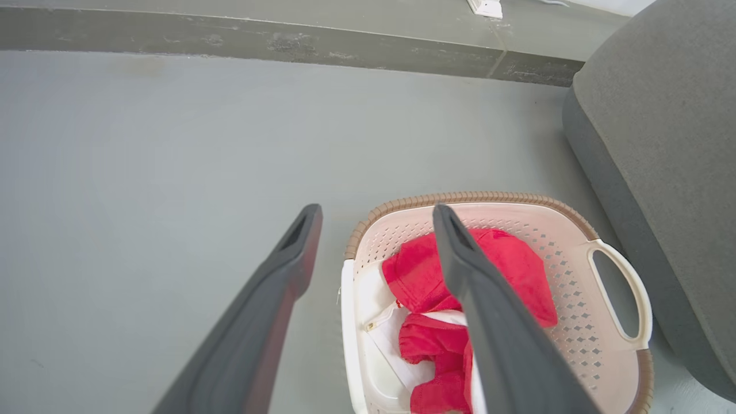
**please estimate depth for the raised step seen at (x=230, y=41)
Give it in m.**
I'd estimate 0.468 metres.

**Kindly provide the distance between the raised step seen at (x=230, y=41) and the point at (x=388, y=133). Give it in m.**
They're about 0.309 metres apart.

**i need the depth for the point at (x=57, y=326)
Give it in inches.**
Close to 10.9 inches.

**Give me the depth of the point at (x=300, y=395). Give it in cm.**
It's 29.9 centimetres away.

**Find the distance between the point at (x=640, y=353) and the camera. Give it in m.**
Roughly 0.240 metres from the viewpoint.

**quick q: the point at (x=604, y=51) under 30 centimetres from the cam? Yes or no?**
No.

